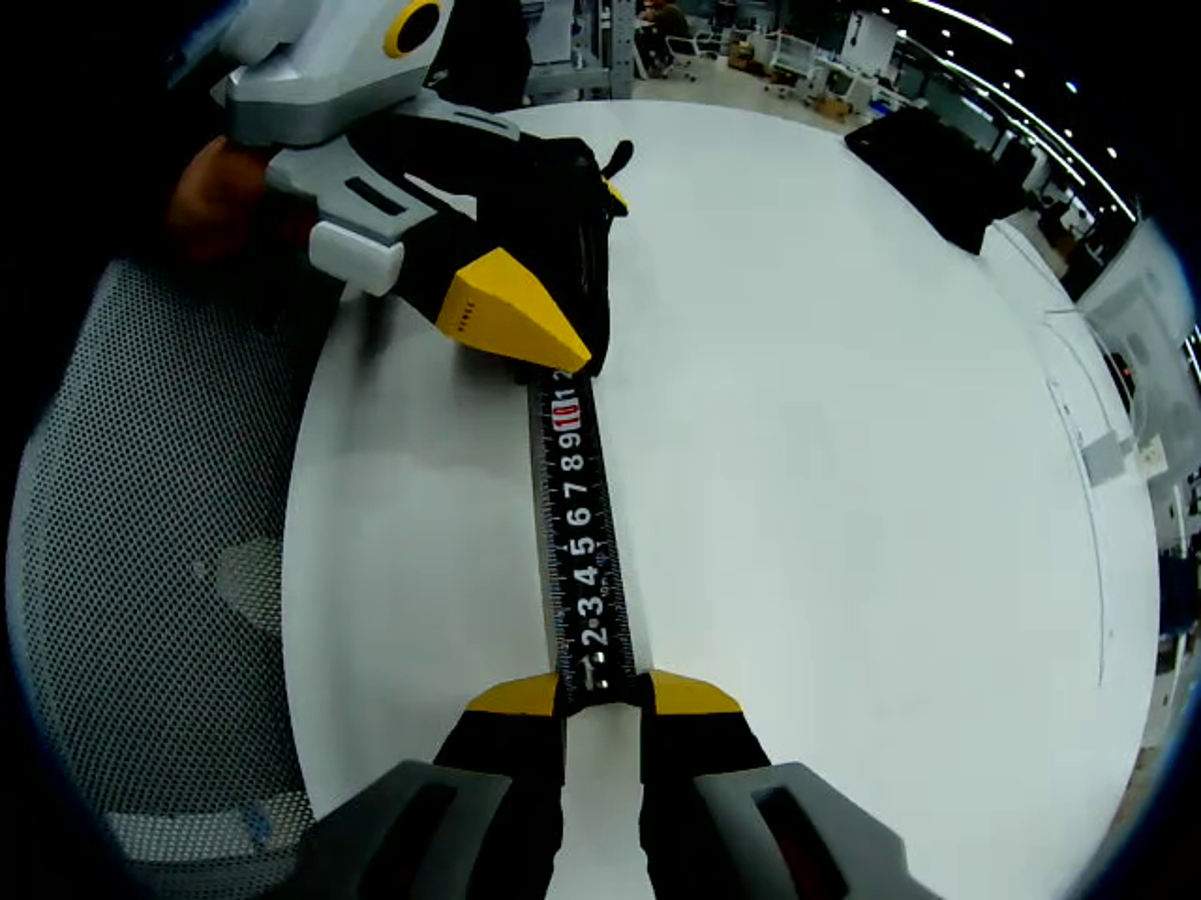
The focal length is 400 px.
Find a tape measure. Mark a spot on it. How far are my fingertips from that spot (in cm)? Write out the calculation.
Where the fingertips would meet: pixel (616, 657), depth ≈ 12.5 cm
Tape measure: pixel (577, 544), depth ≈ 12.1 cm
Forward = object depth - fingertip depth = 12.1 - 12.5 = -0.4 cm
Right of the fingertips ≈ -1.2 cm
Down from the fingertips ≈ -4.1 cm
Total distance = √(forward² + right² + down²) = √((-0.4)² + (-1.2)² + (-4.1)²) = 4.3 cm
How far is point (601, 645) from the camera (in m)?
0.110
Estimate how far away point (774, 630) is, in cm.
12.8
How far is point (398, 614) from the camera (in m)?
0.128
